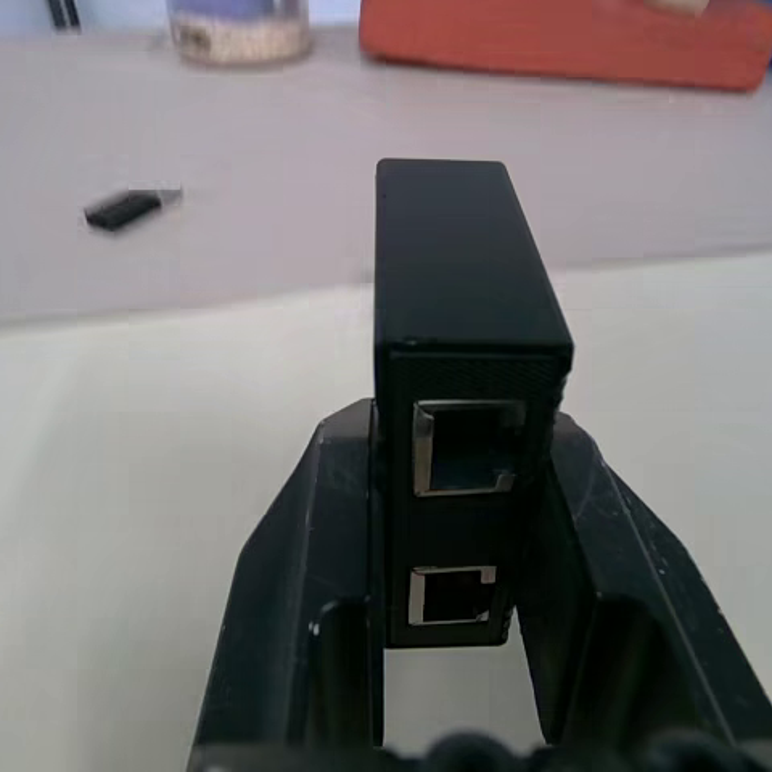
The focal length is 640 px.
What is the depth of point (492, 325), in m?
0.063
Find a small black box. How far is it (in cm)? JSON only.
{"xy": [473, 341], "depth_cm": 6.1}
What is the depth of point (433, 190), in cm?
8.3
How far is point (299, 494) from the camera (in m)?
0.071
